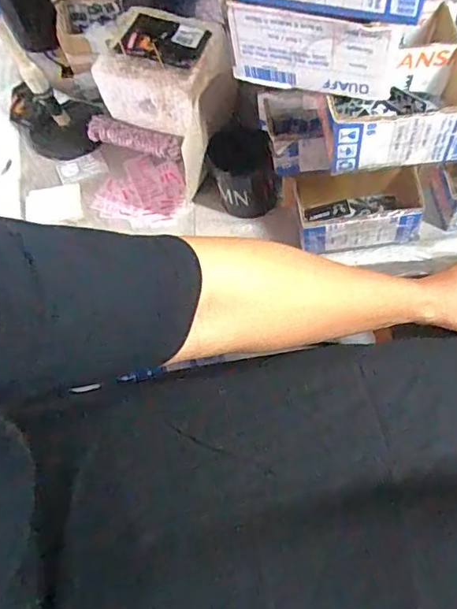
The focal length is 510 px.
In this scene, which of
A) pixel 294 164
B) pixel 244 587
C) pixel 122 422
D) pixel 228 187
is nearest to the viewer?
pixel 244 587

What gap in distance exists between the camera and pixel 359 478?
426 millimetres

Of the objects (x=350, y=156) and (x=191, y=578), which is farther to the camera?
(x=350, y=156)

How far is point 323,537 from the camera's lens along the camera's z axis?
1.375 feet

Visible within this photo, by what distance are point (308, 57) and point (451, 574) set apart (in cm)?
45.6

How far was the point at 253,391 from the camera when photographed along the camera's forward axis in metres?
0.472

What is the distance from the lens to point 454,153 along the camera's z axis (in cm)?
49.6

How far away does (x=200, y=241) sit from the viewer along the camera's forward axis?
0.366 metres

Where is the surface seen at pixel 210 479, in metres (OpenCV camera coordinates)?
(-0.009, 0.149, 0.449)

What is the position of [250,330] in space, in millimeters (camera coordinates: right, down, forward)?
(20, 19, 379)

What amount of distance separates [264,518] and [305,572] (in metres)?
0.053

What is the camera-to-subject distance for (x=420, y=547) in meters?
0.398

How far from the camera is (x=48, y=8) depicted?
90.6 cm

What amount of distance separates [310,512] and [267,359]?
0.145 m

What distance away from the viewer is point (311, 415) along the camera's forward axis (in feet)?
1.492

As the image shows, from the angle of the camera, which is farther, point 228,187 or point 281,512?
point 228,187

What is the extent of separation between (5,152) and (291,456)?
0.679 m

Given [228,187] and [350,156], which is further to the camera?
[228,187]

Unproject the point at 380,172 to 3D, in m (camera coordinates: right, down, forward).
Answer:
(0.206, -0.175, 0.638)

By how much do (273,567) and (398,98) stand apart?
453mm

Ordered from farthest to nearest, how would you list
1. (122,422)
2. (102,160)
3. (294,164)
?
(102,160)
(294,164)
(122,422)

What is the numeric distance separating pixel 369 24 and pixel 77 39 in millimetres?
588

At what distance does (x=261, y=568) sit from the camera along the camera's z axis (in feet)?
1.376
